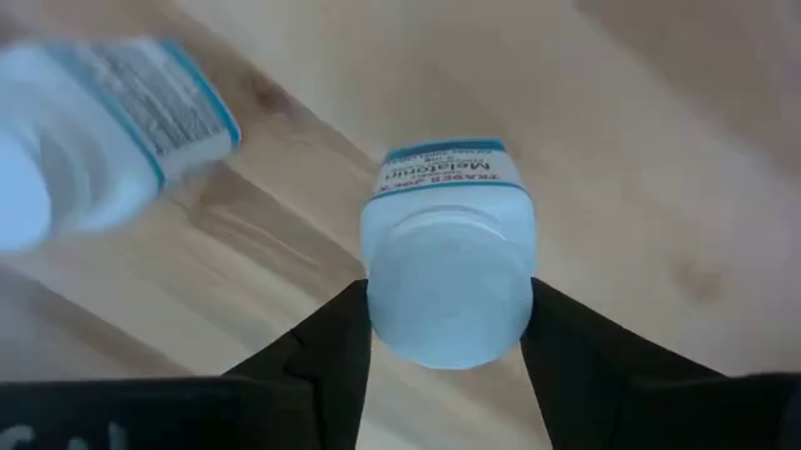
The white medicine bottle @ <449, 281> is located 0.9 in from the end effector's fingertips.
